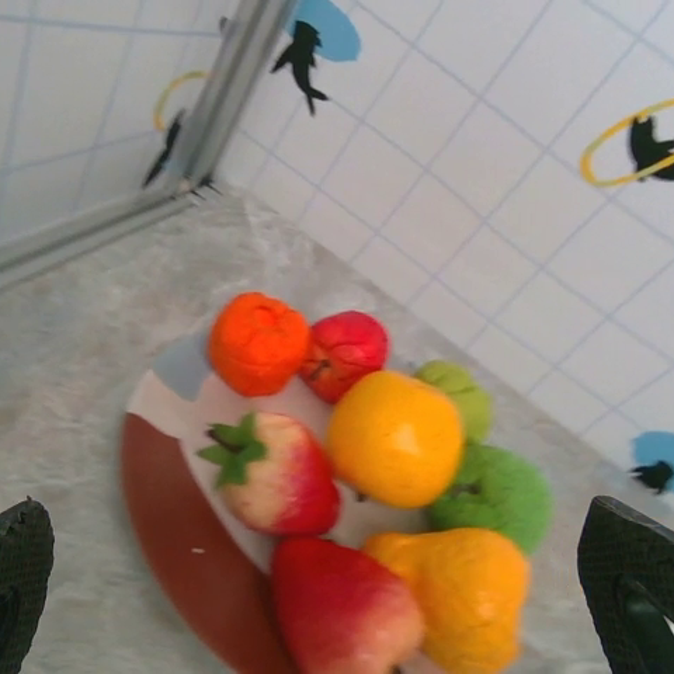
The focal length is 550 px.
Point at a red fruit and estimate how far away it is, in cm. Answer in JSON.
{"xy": [348, 617], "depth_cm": 22.5}
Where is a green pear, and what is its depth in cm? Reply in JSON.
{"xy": [445, 375], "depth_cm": 37.4}
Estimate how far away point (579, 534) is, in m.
0.430
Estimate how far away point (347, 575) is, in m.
0.241
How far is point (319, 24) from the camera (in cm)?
48.5
